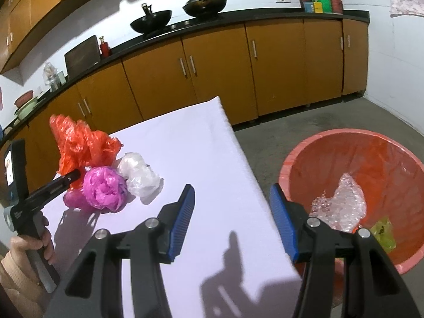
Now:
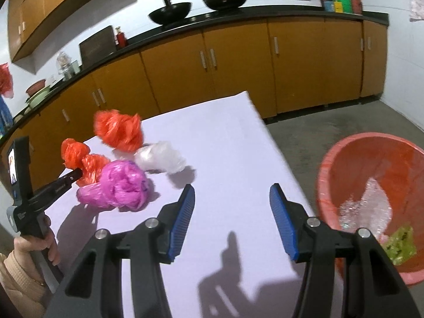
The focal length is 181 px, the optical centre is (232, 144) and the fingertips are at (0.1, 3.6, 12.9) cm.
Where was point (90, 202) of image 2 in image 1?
[76, 205]
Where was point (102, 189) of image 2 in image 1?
[85, 193]
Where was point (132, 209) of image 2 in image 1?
[112, 210]
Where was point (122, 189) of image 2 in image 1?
[101, 192]
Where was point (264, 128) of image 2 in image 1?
[231, 132]
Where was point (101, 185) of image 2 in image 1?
[84, 189]
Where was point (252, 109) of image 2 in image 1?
[221, 114]
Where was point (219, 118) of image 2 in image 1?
[192, 124]
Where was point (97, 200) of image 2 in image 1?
[82, 203]
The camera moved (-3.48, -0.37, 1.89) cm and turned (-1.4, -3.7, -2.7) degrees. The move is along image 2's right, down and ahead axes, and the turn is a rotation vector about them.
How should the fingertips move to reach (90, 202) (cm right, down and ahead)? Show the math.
Same point in image 1: (76, 205)
Lens distortion: too large to triangulate
Depth ≈ 20.6 cm
Right of the camera ≈ -22.2 cm
Down from the camera ≈ 9.2 cm
Offset = (right, down, depth) - fingertips = (-22.2, 9.2, 20.6) - (0.1, 3.6, 12.9) = (-22.3, 5.6, 7.7) cm
Between the fingers? no
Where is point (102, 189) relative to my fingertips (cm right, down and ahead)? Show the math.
Same point in image 1: (85, 193)
Lens distortion: too large to triangulate
Depth ≈ 20.4 cm
Right of the camera ≈ -18.7 cm
Down from the camera ≈ 6.5 cm
Offset = (right, down, depth) - fingertips = (-18.7, 6.5, 20.4) - (0.1, 3.6, 12.9) = (-18.8, 2.9, 7.5) cm
Between the fingers? no
